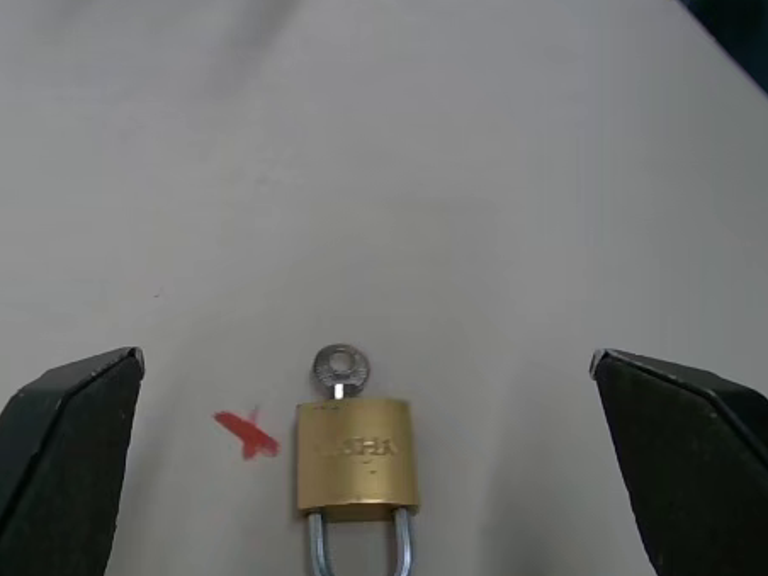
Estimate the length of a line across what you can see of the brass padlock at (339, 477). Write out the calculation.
Physical span ≈ 2.2 cm
Endpoints: (298, 477), (415, 477)
Span in pixels = 415 − 298 = 117 px
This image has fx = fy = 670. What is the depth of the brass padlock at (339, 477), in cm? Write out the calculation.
Depth = focal length × physical span ÷ span in pixels = 670 × 2.2 ÷ 117 = 12.6 cm
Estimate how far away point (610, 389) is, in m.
0.099
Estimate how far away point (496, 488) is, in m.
0.127
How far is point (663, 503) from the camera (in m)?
0.084
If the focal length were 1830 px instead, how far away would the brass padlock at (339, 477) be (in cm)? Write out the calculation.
Depth = focal length × physical span ÷ span in pixels = 1830 × 2.2 ÷ 117 = 34.4 cm
